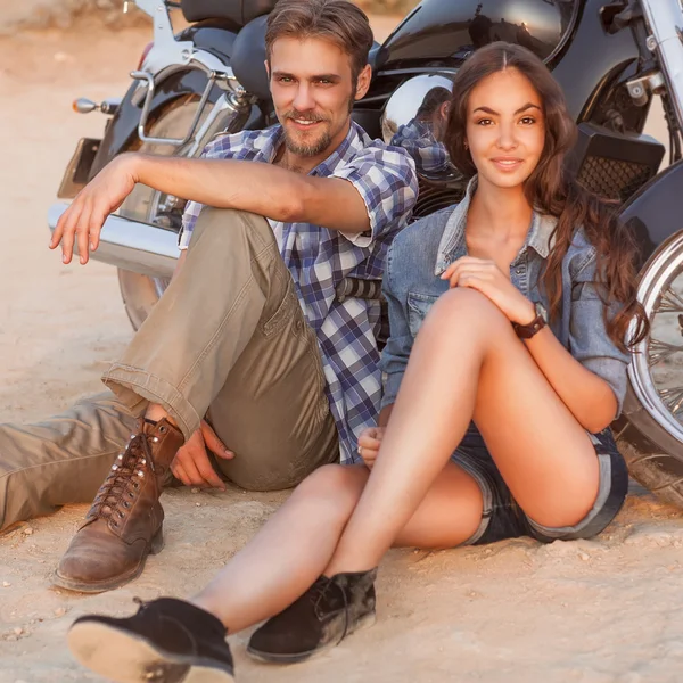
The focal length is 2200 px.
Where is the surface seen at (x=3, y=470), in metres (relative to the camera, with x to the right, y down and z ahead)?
(-0.73, 0.28, 4.76)

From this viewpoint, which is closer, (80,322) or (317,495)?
(317,495)

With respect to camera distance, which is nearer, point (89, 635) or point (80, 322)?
point (89, 635)

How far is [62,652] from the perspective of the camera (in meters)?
3.68

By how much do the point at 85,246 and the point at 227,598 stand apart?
1.02 m

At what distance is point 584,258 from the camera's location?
13.3 ft

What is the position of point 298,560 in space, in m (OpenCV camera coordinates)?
(-0.07, 0.35, 3.55)

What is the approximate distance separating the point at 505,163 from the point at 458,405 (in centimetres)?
67

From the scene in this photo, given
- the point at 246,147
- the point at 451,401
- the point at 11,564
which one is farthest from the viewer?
the point at 246,147

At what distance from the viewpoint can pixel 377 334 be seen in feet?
17.0

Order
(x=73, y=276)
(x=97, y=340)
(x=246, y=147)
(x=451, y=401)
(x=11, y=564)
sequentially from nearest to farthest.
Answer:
(x=451, y=401)
(x=11, y=564)
(x=246, y=147)
(x=97, y=340)
(x=73, y=276)

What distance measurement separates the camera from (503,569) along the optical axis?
4.12 meters

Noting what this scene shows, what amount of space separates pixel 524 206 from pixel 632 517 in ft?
2.63

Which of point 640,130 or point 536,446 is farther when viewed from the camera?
point 640,130

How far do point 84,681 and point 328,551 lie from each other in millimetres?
453

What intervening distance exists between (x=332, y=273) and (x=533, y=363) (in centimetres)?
132

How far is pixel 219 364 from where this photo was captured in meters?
4.15

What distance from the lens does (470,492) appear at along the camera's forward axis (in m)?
4.06

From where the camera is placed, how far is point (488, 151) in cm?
413

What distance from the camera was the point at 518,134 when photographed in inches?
161

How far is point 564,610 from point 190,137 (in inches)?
139

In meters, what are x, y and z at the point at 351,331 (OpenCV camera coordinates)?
(0.02, -0.02, 5.03)

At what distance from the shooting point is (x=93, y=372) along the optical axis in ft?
25.0
